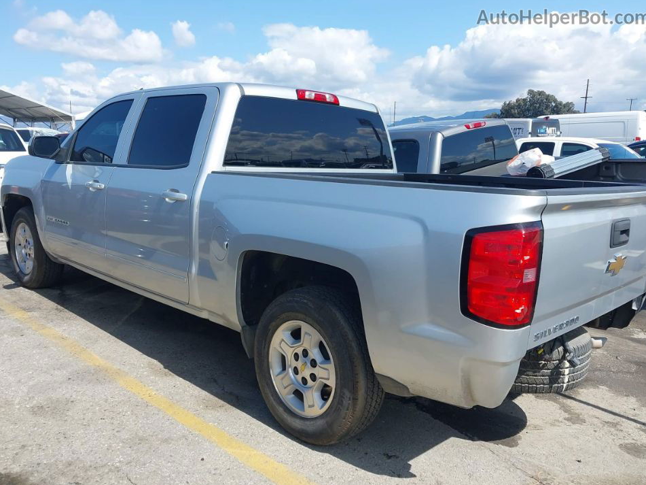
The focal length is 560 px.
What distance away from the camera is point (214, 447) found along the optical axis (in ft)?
10.1

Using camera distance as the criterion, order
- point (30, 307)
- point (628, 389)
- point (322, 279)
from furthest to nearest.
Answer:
point (30, 307) → point (628, 389) → point (322, 279)

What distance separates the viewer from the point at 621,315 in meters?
3.27

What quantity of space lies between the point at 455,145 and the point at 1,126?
25.4 ft

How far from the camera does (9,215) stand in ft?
20.5

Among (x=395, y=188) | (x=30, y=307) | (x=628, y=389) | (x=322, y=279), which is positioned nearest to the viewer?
(x=395, y=188)

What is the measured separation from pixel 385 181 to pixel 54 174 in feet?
12.1

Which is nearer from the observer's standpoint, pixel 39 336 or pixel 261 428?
pixel 261 428

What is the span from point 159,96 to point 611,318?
3425mm

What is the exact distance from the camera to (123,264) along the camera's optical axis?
169 inches

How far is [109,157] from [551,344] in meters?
3.54

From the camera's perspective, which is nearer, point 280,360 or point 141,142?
point 280,360

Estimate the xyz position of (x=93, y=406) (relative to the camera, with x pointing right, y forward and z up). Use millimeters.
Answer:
(-1423, 3496, -1015)

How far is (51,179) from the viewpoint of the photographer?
5146 millimetres

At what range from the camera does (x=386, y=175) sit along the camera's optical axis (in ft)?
15.2

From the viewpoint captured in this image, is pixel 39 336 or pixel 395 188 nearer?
pixel 395 188

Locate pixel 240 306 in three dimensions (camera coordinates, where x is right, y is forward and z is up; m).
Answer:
(-0.50, 3.43, -0.39)

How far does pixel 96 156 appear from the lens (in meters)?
4.71

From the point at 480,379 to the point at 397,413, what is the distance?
4.14 feet

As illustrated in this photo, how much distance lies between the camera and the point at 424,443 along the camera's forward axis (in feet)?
10.6

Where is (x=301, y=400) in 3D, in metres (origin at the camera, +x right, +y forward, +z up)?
(-0.12, 3.22, -0.90)

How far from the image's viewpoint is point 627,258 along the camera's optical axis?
119 inches

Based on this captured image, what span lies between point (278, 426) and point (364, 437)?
0.52 metres
